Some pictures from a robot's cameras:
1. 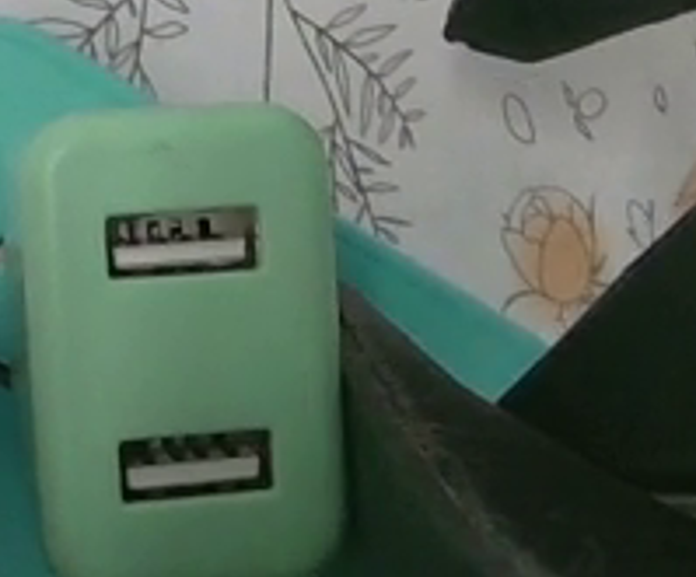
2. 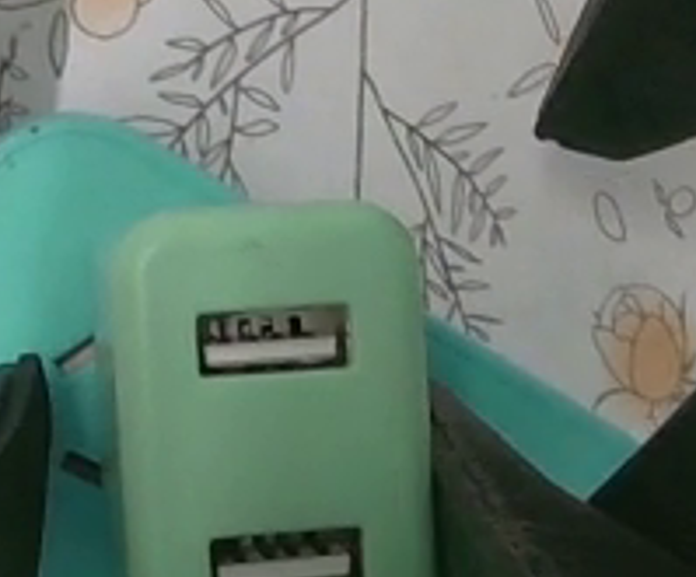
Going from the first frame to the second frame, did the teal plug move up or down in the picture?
down
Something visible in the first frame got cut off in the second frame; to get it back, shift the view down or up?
down
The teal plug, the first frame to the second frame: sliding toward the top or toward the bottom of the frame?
toward the bottom
